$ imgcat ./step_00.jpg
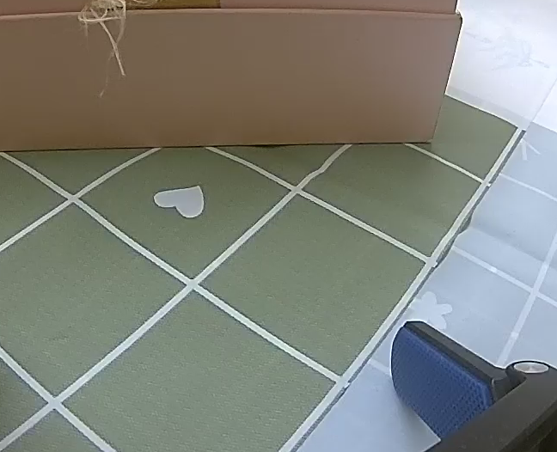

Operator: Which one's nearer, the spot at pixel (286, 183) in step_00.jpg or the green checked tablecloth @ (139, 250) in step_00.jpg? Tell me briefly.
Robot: The green checked tablecloth @ (139, 250) in step_00.jpg, it seems.
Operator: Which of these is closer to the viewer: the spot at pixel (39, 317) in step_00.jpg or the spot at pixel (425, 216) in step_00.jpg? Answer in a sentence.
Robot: The spot at pixel (39, 317) in step_00.jpg is closer.
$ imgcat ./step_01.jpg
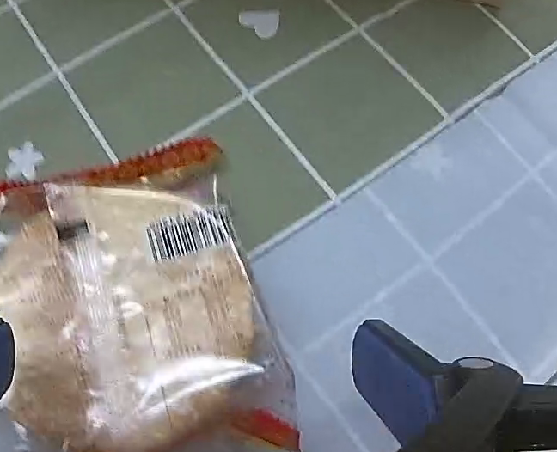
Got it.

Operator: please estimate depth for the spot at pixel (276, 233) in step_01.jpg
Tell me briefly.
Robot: 19.4 centimeters, roughly.
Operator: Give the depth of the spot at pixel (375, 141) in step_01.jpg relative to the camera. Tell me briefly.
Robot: 20.8 centimeters, roughly.
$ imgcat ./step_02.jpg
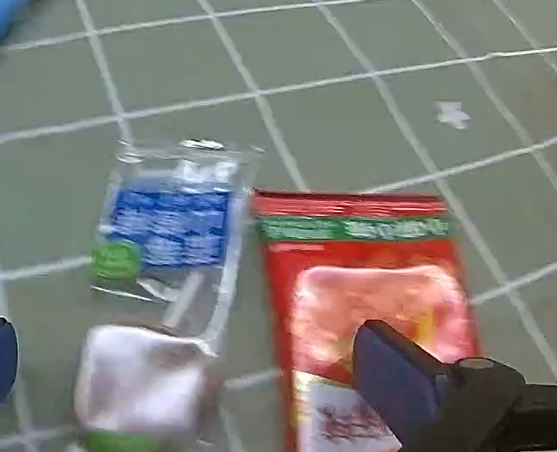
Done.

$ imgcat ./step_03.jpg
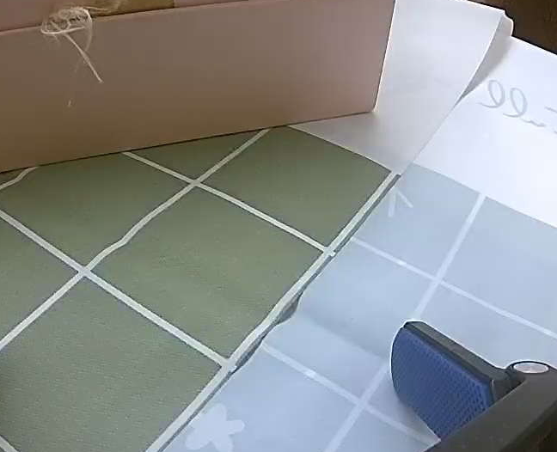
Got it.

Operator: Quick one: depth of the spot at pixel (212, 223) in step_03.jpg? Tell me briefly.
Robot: 18.9 centimeters or so.
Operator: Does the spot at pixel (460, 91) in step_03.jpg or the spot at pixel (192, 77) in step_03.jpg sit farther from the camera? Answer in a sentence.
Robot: That would be the spot at pixel (460, 91) in step_03.jpg.
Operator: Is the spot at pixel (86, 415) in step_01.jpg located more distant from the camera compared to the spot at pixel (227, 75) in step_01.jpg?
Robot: no
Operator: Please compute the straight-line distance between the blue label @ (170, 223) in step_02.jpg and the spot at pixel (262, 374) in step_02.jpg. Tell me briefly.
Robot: Around 5.2 centimeters.
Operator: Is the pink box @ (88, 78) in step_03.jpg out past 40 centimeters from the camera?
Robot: no
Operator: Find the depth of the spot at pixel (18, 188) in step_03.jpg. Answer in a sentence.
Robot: It's 19.1 centimeters away.
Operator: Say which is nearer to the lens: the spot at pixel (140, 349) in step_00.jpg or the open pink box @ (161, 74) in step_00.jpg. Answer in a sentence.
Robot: The spot at pixel (140, 349) in step_00.jpg is nearer the lens.
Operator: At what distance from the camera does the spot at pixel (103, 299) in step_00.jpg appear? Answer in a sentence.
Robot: The depth is 16.4 centimeters.
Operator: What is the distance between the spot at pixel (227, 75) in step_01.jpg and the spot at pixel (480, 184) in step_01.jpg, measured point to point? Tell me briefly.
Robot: Roughly 9.4 centimeters.
